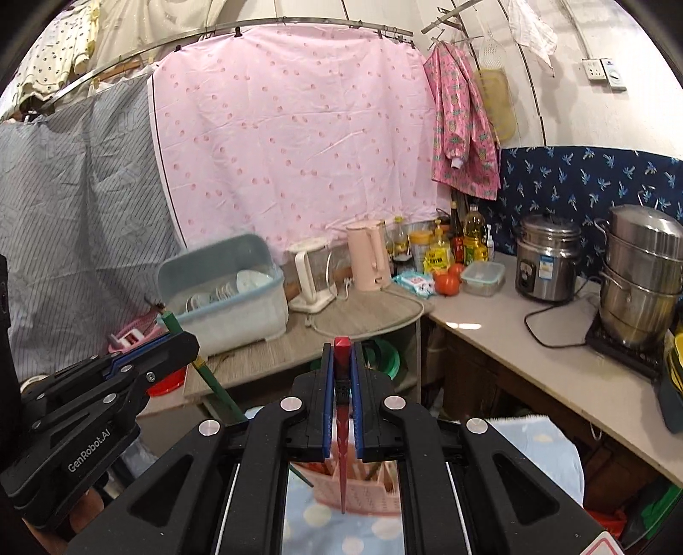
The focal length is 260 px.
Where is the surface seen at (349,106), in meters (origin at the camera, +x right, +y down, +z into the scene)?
(0.023, -0.726, 0.884)

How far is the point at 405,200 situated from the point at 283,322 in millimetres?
770

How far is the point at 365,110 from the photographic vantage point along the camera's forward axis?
919 mm

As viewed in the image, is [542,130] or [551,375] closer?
[551,375]

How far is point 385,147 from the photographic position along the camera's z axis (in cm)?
100.7

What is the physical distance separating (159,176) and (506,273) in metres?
1.383

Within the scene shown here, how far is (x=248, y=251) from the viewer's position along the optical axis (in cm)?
84.3

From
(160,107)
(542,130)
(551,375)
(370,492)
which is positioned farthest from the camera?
(542,130)

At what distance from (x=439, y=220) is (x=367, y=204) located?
321mm

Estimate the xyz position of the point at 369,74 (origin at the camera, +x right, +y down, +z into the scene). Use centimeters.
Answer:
(11.1, -91.5, 86.8)

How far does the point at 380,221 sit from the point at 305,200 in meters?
0.287

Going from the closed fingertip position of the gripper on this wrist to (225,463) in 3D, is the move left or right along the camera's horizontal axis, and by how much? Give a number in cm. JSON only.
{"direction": "left", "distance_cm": 3.6}

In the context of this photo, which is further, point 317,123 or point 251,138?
point 317,123

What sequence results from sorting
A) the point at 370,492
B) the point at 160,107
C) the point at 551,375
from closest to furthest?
1. the point at 370,492
2. the point at 551,375
3. the point at 160,107

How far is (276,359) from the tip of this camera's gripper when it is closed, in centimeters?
61.8

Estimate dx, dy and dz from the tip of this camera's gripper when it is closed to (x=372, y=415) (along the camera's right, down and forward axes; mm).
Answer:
(8, 5, -51)

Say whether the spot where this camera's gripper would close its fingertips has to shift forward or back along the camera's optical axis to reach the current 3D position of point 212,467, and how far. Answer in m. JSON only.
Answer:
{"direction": "back", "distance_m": 0.077}

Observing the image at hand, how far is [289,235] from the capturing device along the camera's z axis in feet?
3.109

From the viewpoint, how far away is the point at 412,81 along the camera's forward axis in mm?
934

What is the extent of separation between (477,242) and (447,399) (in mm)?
712

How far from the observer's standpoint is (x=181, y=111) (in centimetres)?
64.0

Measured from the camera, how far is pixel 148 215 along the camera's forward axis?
0.715 m

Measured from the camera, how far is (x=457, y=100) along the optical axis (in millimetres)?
830

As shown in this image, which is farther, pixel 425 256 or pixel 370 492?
pixel 425 256

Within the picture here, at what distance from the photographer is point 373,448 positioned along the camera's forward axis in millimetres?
67

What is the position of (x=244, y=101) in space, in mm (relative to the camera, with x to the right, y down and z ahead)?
(-348, -652, 714)

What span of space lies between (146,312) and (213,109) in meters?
0.791
